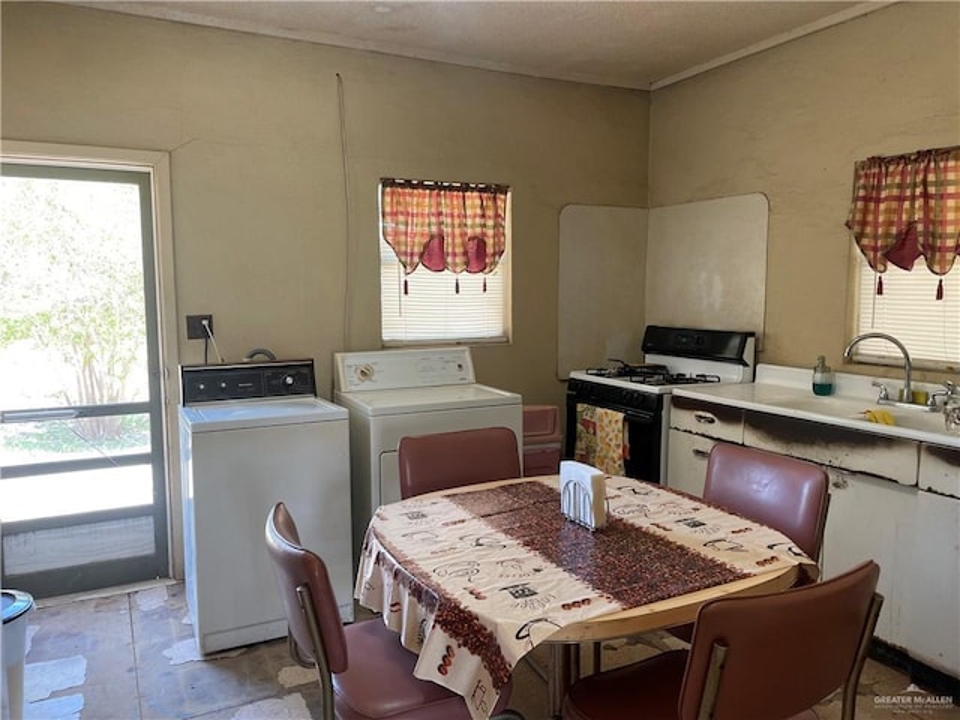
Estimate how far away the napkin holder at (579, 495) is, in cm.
188.5
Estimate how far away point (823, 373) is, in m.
3.21
